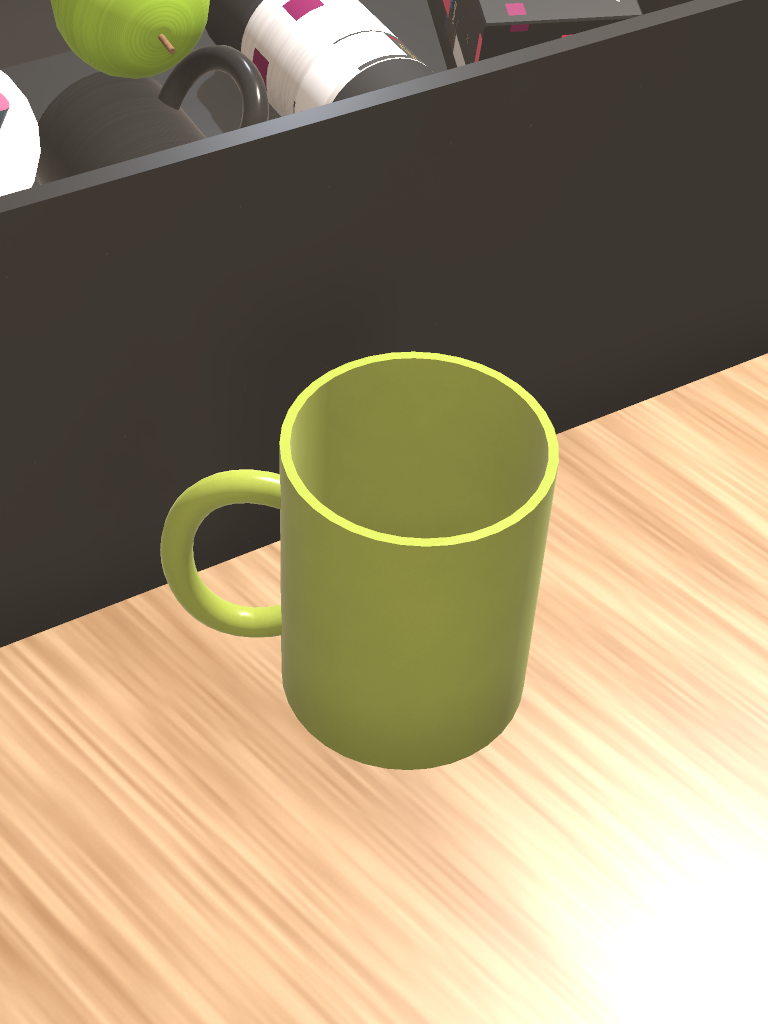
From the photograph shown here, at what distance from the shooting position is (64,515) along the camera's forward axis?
54.8cm

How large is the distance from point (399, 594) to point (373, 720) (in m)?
0.061

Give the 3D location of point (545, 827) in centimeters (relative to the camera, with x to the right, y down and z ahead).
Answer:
(5.0, 9.8, 53.3)

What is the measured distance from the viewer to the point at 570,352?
626mm

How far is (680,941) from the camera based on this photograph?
1.665 feet

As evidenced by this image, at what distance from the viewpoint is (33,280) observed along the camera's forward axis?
480 millimetres

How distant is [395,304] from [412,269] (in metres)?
0.014

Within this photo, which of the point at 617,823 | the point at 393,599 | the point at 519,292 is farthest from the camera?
the point at 519,292

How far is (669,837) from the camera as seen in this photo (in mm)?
532

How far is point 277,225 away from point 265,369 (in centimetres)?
5.5

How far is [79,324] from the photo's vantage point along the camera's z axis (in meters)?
0.499

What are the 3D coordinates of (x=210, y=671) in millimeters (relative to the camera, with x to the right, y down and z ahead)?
(-57, 53, 570)

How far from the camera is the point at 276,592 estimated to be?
1.953 feet

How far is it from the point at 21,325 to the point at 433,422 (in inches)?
5.22

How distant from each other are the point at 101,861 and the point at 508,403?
0.185 meters

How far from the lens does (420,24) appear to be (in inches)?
33.51

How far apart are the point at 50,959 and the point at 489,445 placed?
20.2 cm

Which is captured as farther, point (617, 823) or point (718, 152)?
point (718, 152)

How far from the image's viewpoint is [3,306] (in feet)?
1.577

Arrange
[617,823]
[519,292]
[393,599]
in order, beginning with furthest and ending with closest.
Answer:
[519,292], [617,823], [393,599]

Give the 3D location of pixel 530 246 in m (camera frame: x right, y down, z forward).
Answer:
(0.049, -0.089, 0.577)

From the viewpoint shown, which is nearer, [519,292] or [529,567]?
[529,567]

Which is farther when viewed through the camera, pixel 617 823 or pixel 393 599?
pixel 617 823
